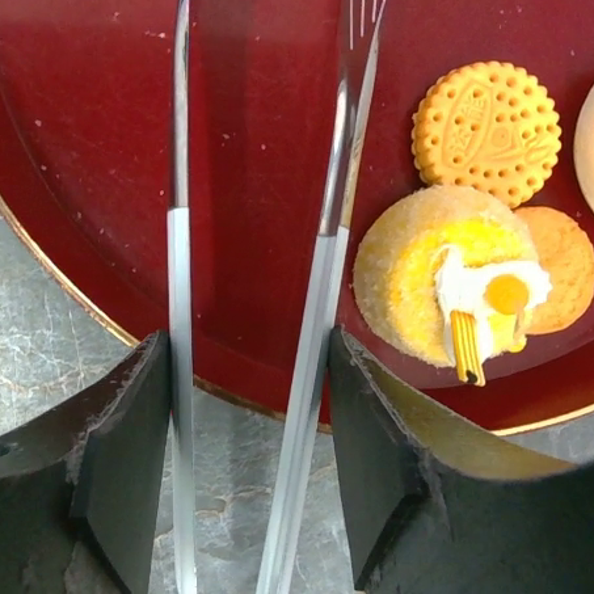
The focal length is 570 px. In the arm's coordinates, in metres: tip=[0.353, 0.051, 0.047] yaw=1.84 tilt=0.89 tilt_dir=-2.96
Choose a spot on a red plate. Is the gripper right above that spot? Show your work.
Red plate: pixel (45, 36)
Where the gripper would land: (240, 332)
Error right in the image ≈ -0.061 m
Error up in the image ≈ 0.092 m
Image right, in the arm's axes = (cos(yaw), sin(yaw)) = (cos(1.84), sin(1.84)) = (-0.266, 0.964)
Image up, in the arm's axes = (-sin(yaw), cos(yaw)) = (-0.964, -0.266)
Move = error right × image right + error up × image up = -0.061 × (-0.266, 0.964) + 0.092 × (-0.964, -0.266) = (-0.072, -0.083) m
Goal = tip + move = (0.353, 0.051) + (-0.072, -0.083) = (0.281, -0.032) m
Distance to move = √((-0.072)² + (-0.083)²) = 0.110 m
Lined up (within 0.02 m)? 0.110 ≥ 0.02, so no
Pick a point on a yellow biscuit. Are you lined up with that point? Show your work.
Yellow biscuit: pixel (485, 135)
Where the gripper would land: (240, 332)
Error right in the image ≈ 0.076 m
Error up in the image ≈ 0.063 m
Image right, in the arm's axes = (cos(yaw), sin(yaw)) = (cos(1.84), sin(1.84)) = (-0.266, 0.964)
Image up, in the arm's axes = (-sin(yaw), cos(yaw)) = (-0.964, -0.266)
Move = error right × image right + error up × image up = 0.076 × (-0.266, 0.964) + 0.063 × (-0.964, -0.266) = (-0.081, 0.057) m
Goal = tip + move = (0.353, 0.051) + (-0.081, 0.057) = (0.272, 0.108) m
Distance to move = √((-0.081)² + 0.057²) = 0.099 m
Lined up (within 0.02 m)? 0.099 ≥ 0.02, so no
